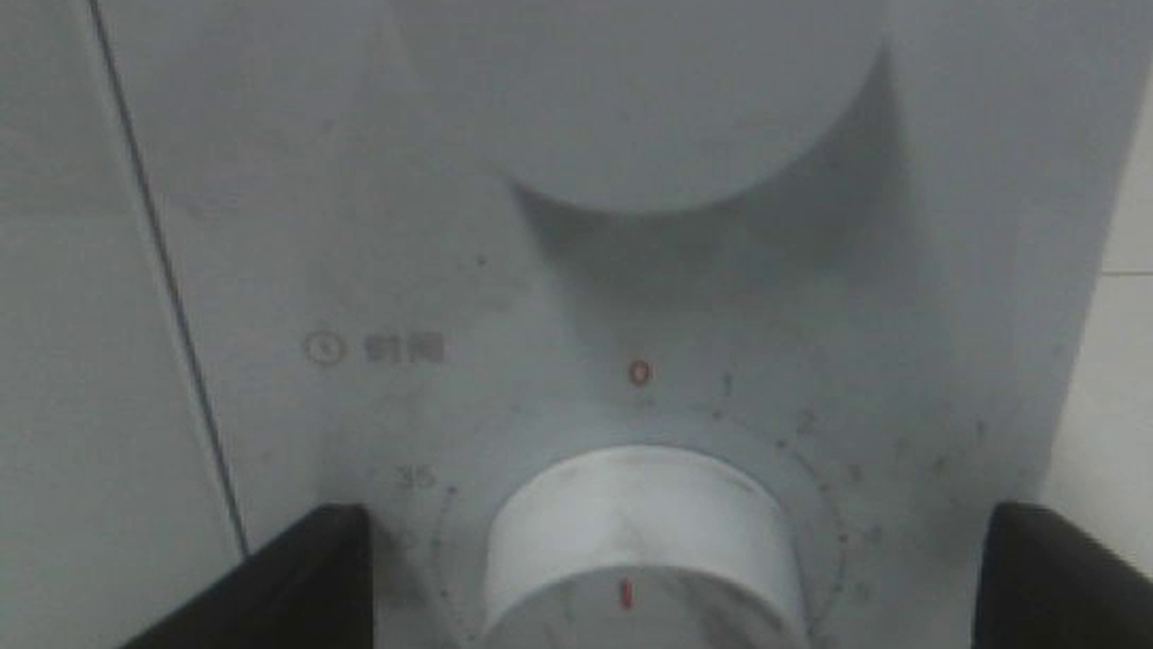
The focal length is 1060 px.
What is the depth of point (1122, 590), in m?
0.096
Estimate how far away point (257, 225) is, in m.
0.102
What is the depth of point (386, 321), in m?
0.108
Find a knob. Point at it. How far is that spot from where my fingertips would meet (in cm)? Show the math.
Where the fingertips would meet: at (679, 580), depth ≈ 12.0 cm
Knob: at (639, 18), depth ≈ 7.5 cm
Forward = object depth - fingertip depth = 7.5 - 12.0 = -4.5 cm
Right of the fingertips ≈ -0.3 cm
Down from the fingertips ≈ -5.2 cm
Straight-line distance = sqrt(forward^2 + right^2 + down^2) = sqrt((-4.5)^2 + (-0.3)^2 + (-5.2)^2) = 6.9 cm
